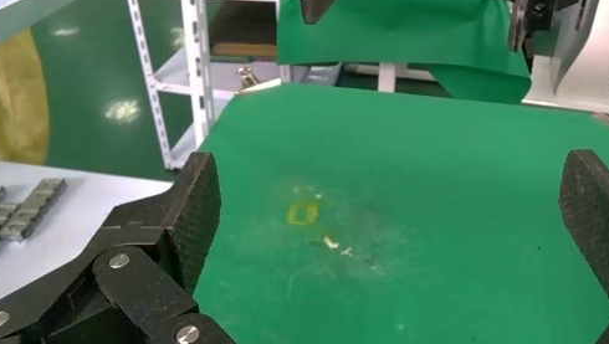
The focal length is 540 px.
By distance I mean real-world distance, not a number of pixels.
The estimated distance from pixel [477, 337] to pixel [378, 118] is 39 centimeters.
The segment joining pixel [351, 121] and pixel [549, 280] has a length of 37 centimeters.
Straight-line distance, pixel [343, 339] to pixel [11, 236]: 45 centimeters.
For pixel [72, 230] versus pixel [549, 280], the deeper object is pixel [72, 230].
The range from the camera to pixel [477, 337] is 52 centimeters.
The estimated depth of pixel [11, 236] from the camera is 71 centimeters.
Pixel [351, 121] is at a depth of 82 centimeters.
